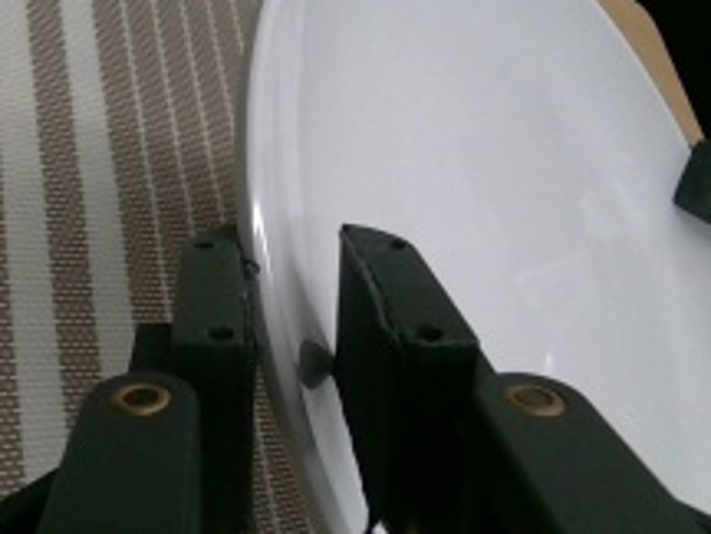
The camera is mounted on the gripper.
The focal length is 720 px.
Along the camera's viewing axis, the surface at (416, 176) is 185 mm out.
Comparing the surface at (515, 57) with the surface at (255, 156), the object at greater depth is the surface at (515, 57).
Of the surface at (149, 215) and the surface at (4, 255), the shallower in depth is the surface at (4, 255).
In this image, the depth of the surface at (452, 173) is roughly 195 mm.
The surface at (8, 182) has a depth from the camera of 173 mm.
